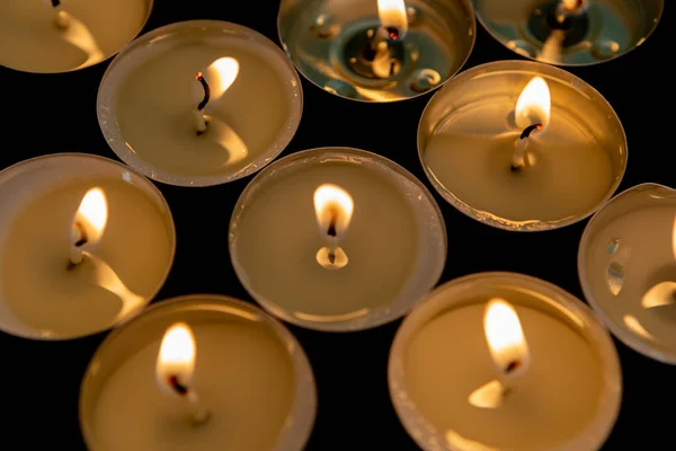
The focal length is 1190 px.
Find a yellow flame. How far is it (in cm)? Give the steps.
Location: (505, 337)
Endpoints: (494, 299), (515, 372)
Apparent size = sqrt((515 - 494)^2 + (372 - 299)^2) = 76 px
Physical size: about 1.3 cm
Distance from the camera = focal length * physical size / apparent size = 1190 * 1.3 / 76 = 20.4 cm
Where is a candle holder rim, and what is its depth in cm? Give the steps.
Location: (279, 310)
Endpoints: (230, 261), (442, 213)
Apparent size = sqrt((442 - 230)^2 + (261 - 213)^2) = 217 px
Physical size: about 3.7 cm
Distance from the camera = focal length * physical size / apparent size = 1190 * 3.7 / 217 = 20.3 cm
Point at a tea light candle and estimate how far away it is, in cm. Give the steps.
Location: (336, 240)
Endpoints: (230, 233), (444, 245)
Apparent size = sqrt((444 - 230)^2 + (245 - 233)^2) = 214 px
Physical size: about 3.8 cm
Distance from the camera = focal length * physical size / apparent size = 1190 * 3.8 / 214 = 21.1 cm
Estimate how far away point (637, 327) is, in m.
0.208
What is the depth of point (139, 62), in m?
0.226
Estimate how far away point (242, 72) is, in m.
0.228
